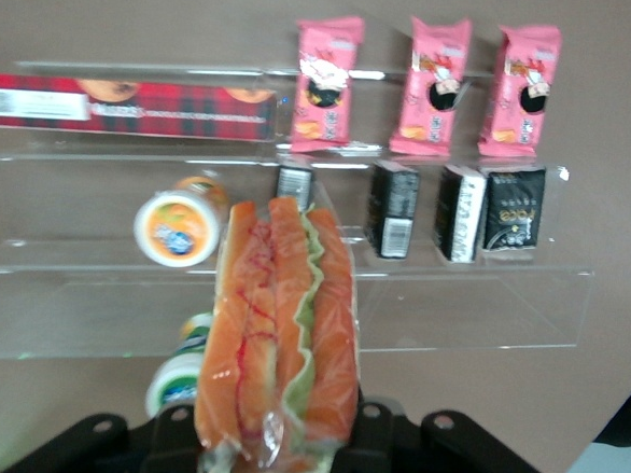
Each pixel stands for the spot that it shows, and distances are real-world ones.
distance from point [389, 404] to point [10, 156] is roughly 476mm
The segment joining the sandwich at pixel [279, 330] and point [512, 319] has a length of 479mm.
The camera's distance to point [369, 149] comes out to 454mm.
The distance between the lens and point [302, 55] is 365mm.
Looking through the camera, the sandwich at pixel [279, 330] is about 128mm away.
Point [10, 156] sits deeper in the scene than point [389, 404], by 312mm.
